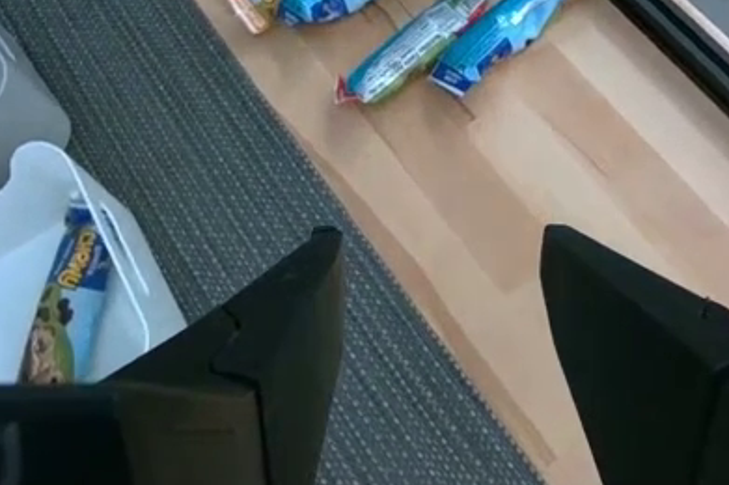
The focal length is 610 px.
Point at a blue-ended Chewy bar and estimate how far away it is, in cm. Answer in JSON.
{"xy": [517, 19], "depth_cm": 38.5}
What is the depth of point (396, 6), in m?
0.420
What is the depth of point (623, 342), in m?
0.078
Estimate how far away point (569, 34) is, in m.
0.406
